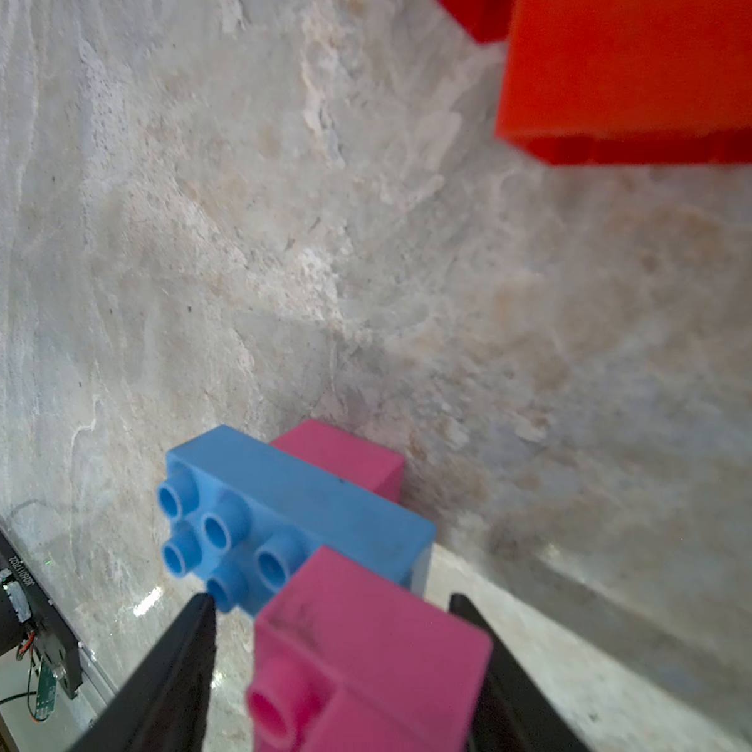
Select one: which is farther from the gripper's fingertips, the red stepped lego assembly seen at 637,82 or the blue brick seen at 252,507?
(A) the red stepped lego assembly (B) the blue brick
A
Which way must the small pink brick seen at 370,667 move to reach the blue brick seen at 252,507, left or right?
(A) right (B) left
B
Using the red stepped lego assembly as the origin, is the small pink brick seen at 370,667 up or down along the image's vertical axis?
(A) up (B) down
B
